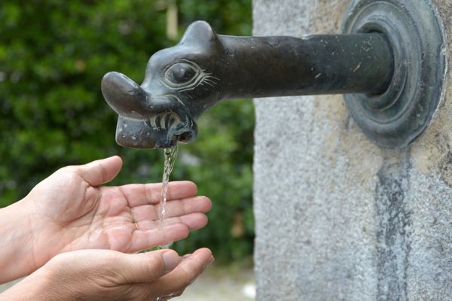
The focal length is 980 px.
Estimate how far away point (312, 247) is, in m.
1.19
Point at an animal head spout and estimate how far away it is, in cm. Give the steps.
Position in the image: (166, 92)
Edge pixels: (118, 143), (218, 36)
Span in pixels = √((218 − 118)² + (143 − 36)²) = 146 px
Real span ≈ 13.7 cm
Distance = focal length × real span ÷ span in pixels = 980 × 13.7 ÷ 146 = 92.0 cm
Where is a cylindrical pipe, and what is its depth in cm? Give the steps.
Position in the image: (306, 65)
Edge pixels: (223, 68), (393, 63)
Span in pixels = √((393 − 223)² + (68 − 63)²) = 170 px
Real span ≈ 16.9 cm
Distance = focal length × real span ÷ span in pixels = 980 × 16.9 ÷ 170 = 97.4 cm
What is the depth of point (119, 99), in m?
0.89
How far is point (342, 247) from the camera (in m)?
1.14
